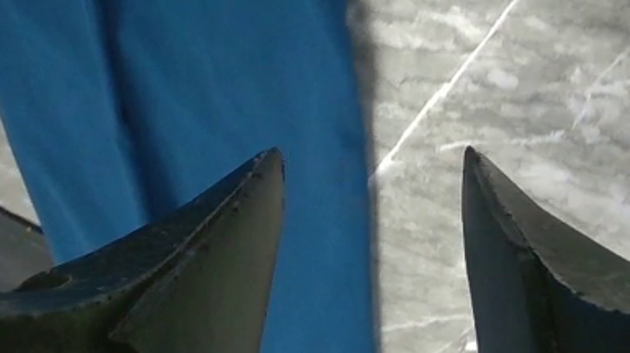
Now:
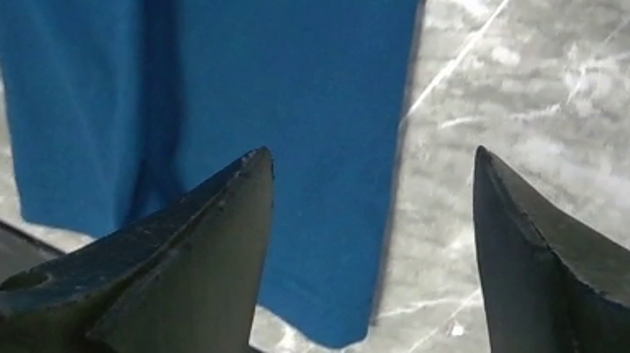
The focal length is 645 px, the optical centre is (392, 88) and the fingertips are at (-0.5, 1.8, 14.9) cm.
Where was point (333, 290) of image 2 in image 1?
[338, 306]
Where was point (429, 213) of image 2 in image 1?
[434, 233]
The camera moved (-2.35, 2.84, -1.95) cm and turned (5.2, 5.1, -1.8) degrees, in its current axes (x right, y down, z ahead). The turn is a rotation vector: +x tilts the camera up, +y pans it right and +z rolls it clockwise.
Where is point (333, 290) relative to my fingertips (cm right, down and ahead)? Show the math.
Match in image 1: (338, 306)
Lens distortion: small
With the camera's turn undone = (338, 306) rotated by (-5.2, -5.1, 1.8) degrees = (268, 374)
Parallax in y = 374 - 290 = 84 px
Pixels from centre = 374 - 88 = 286 px
Depth = (focal length * move down - pixels from centre * move ahead) / parallax = (645 * 2.84 - 286 * (-1.95)) / 84 = (1831.8 - (-557.7)) / 84 = 2389.5 / 84 = 28.4 cm
Right of the camera = (x - centre x) * depth / focal length = (333 - 392) * 28.4 / 645 = -2.6 cm
Down from the camera = (y - centre y) * depth / focal length = (290 - 88) * 28.4 / 645 = 8.9 cm
From the fingertips = (right, down, depth) - fingertips = (-2.6, 8.9, 28.4) - (-0.5, 1.8, 14.9) = (-2.1, 7.1, 13.5) cm
Would closing now pinch that exact spot? no
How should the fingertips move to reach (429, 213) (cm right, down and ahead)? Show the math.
Match in image 1: (434, 233)
Lens distortion: small
With the camera's turn undone = (434, 233) rotated by (-5.2, -5.1, 1.8) degrees = (371, 296)
Parallax in y = 296 - 213 = 83 px
Pixels from centre = 296 - 88 = 208 px
Depth = (focal length * move down - pixels from centre * move ahead) / parallax = (645 * 2.84 - 208 * (-1.95)) / 83 = (1831.8 - (-405.6)) / 83 = 2237.4 / 83 = 27.0 cm
Right of the camera = (x - centre x) * depth / focal length = (429 - 392) * 27.0 / 645 = 1.5 cm
Down from the camera = (y - centre y) * depth / focal length = (213 - 88) * 27.0 / 645 = 5.2 cm
From the fingertips = (right, down, depth) - fingertips = (1.5, 5.2, 27.0) - (-0.5, 1.8, 14.9) = (2.0, 3.4, 12.1) cm
Would closing now pinch that exact spot? no
